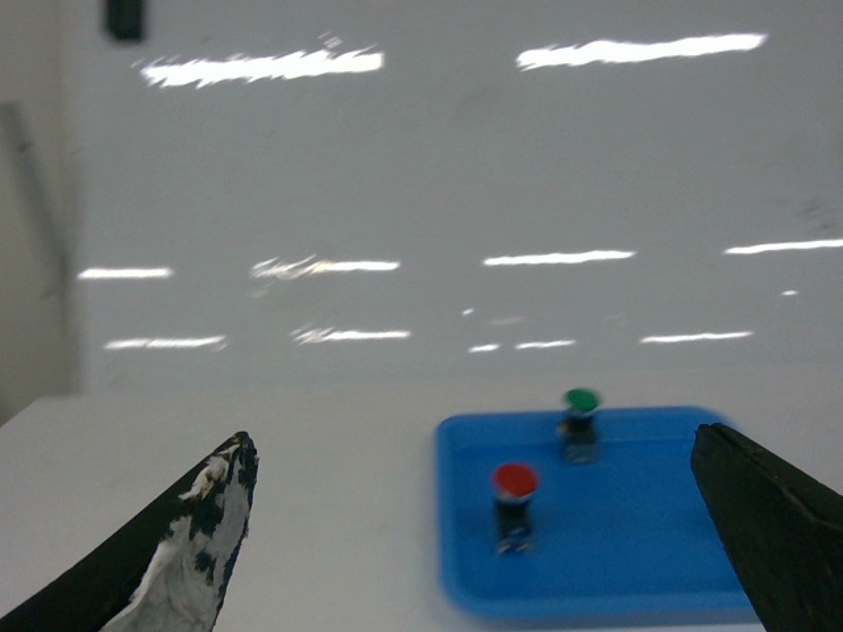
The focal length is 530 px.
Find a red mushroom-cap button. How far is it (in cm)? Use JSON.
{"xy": [516, 479], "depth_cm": 43.0}
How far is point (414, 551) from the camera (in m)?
0.460
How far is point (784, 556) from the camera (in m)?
0.078
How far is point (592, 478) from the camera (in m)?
0.531
